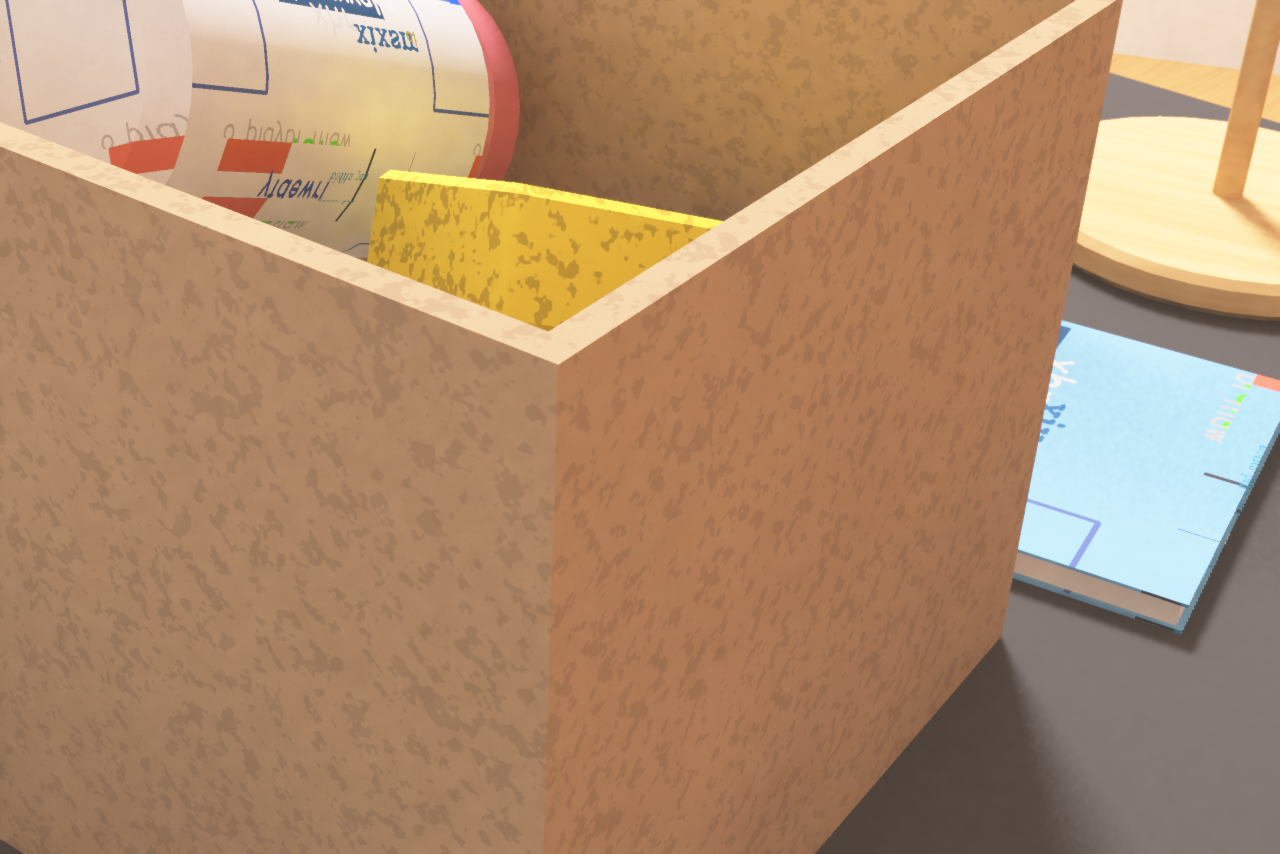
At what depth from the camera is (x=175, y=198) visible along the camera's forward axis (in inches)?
11.20

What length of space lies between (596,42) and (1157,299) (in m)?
0.265

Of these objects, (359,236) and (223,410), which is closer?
(223,410)

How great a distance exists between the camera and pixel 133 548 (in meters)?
0.324

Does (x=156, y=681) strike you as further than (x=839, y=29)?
No

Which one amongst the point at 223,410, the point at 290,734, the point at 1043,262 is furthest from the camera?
the point at 1043,262

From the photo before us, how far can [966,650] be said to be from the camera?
1.500 ft

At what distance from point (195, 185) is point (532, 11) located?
0.141 metres

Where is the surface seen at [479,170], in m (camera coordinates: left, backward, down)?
(0.038, -0.447, -0.061)

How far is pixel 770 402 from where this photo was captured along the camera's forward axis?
309mm

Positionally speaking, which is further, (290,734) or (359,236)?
(359,236)

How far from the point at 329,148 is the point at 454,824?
0.153 m

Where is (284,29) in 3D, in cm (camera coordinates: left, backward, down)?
(7.1, -37.2, -7.9)

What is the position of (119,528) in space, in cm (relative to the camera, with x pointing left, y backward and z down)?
(9.0, -32.4, 1.8)

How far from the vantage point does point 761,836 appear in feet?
1.237

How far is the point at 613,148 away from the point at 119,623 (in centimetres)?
19.7

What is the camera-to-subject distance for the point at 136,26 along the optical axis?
0.345m

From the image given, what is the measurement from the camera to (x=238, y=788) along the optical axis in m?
0.338

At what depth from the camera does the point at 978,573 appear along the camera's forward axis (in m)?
0.444

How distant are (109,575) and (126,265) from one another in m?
0.067

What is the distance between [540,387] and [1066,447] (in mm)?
323

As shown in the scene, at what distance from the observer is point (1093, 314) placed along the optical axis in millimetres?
635

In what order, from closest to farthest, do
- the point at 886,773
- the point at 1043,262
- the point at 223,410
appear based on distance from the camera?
the point at 223,410
the point at 1043,262
the point at 886,773
